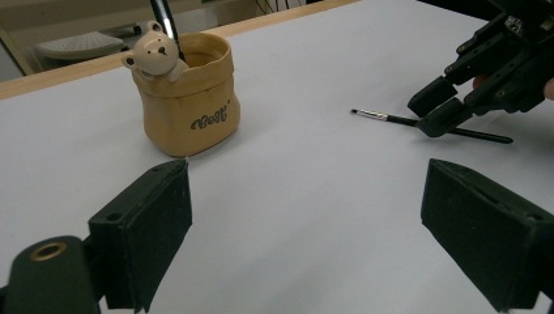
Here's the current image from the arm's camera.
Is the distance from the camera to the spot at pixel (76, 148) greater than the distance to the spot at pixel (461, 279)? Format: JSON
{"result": true}
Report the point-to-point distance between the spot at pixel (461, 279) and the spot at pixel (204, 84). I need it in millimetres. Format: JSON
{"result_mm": 216}
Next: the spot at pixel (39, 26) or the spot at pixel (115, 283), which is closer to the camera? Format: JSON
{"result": "spot at pixel (115, 283)"}
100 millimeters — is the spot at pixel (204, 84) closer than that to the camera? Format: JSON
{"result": false}
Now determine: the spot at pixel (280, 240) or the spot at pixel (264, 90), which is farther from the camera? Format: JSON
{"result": "spot at pixel (264, 90)"}
